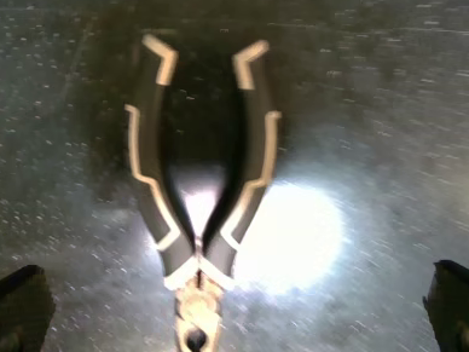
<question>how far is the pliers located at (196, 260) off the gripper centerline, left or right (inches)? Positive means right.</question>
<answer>-0.6</answer>
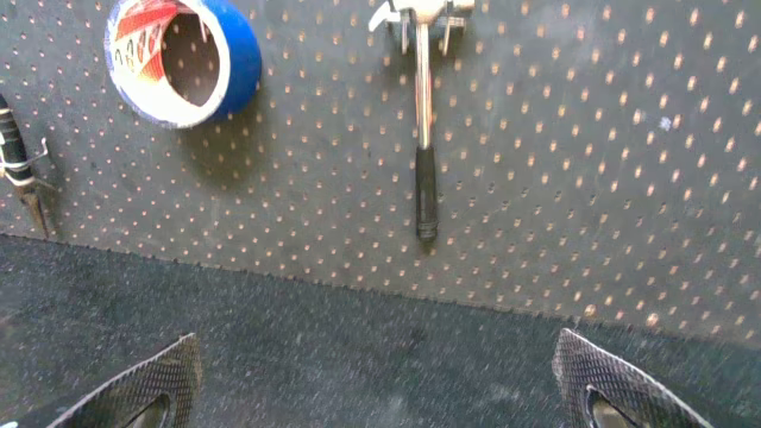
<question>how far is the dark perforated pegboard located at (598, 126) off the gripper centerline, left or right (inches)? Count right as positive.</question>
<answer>6.1</answer>
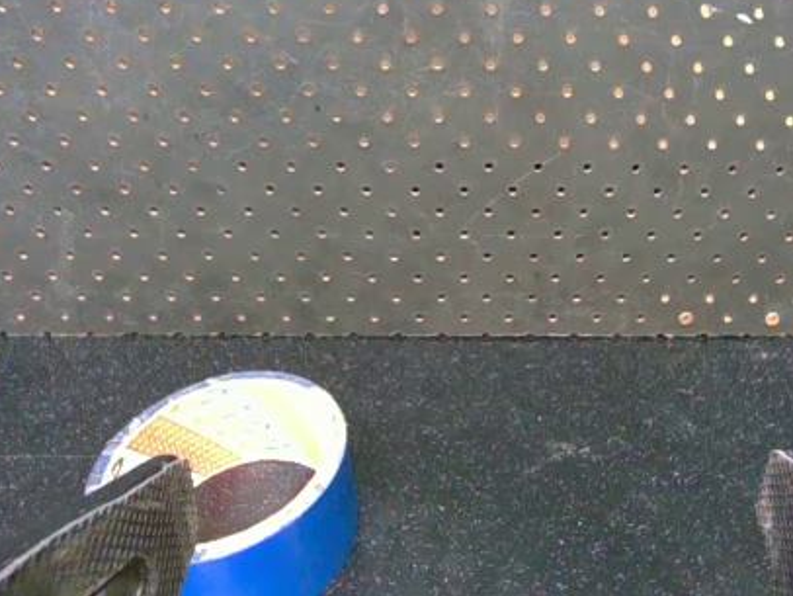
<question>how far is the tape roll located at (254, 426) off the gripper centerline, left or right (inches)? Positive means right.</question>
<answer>-4.0</answer>
